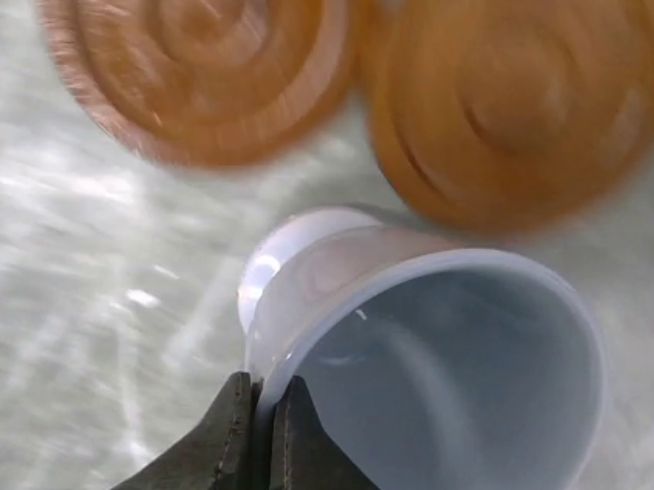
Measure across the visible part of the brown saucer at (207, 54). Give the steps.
Actual size ≈ 10.3 cm
Edges: (53, 54), (356, 54)
Size in the image = 356 - 53 = 303 px
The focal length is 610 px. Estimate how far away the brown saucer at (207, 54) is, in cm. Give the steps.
Depth = focal length * actual size / size in the image = 610 * 10.3 / 303 = 20.7 cm
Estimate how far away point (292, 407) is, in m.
0.116
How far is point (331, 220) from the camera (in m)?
0.229
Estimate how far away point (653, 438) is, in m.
0.287
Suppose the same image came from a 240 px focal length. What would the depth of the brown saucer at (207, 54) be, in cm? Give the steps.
Depth = focal length * actual size / size in the image = 240 * 10.3 / 303 = 8.2 cm
